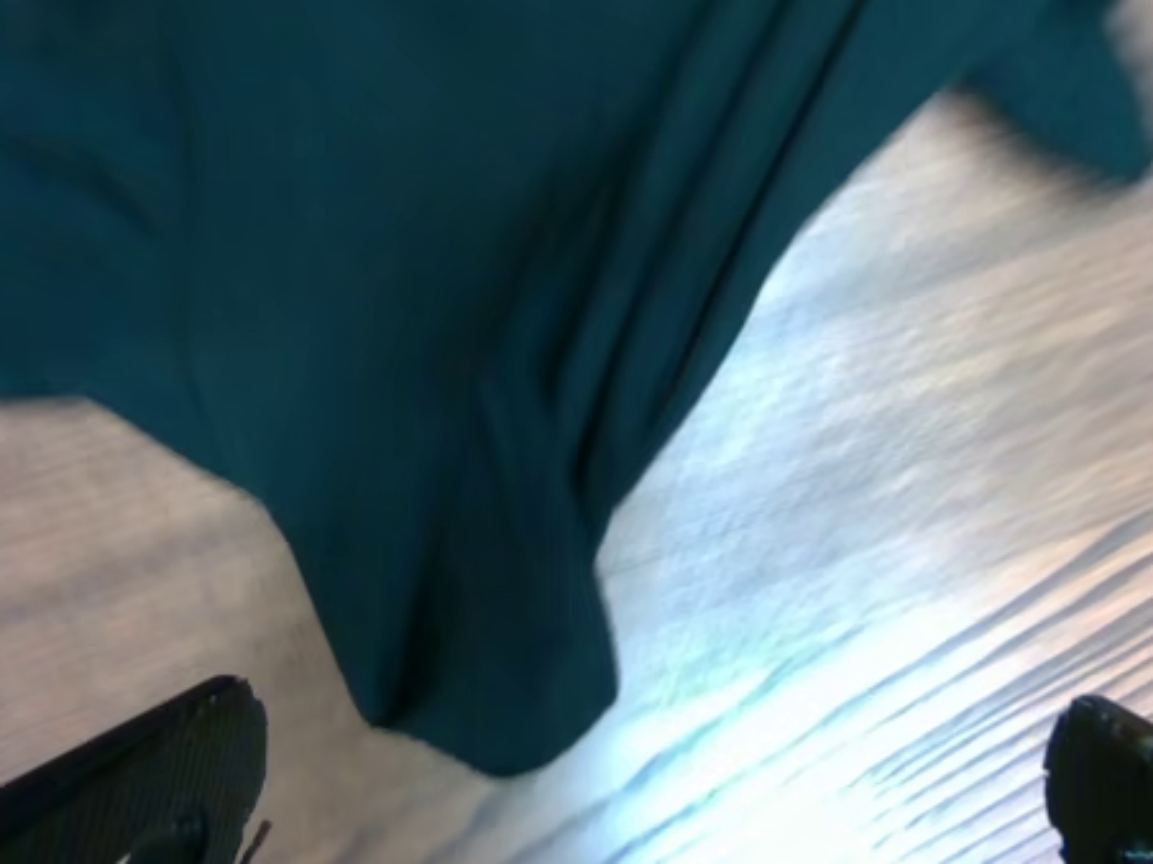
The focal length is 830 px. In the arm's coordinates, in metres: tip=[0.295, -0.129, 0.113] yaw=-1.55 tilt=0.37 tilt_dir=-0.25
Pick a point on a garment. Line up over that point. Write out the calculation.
Garment: pixel (361, 216)
Going straight down, the gripper lands at: (610, 514)
Offset right in the picture ≈ -0.058 m
Offset up in the picture ≈ 0.074 m
Picture right, in the arm's axes = (cos(yaw), sin(yaw)) = (cos(-1.55), sin(-1.55)) = (0.021, -1.000)
Picture up, in the arm's axes = (-sin(yaw), cos(yaw)) = (1.000, 0.021)
Move = offset right × picture right + offset up × picture up = -0.058 × (0.021, -1.000) + 0.074 × (1.000, 0.021) = (0.073, 0.060) m
New position = tip + move = (0.295, -0.129) + (0.073, 0.060) = (0.368, -0.069) m
Length of the move = √(0.073² + 0.060²) = 0.094 m
Lined up already (within 0.02 m)? 0.094 ≥ 0.02, so no
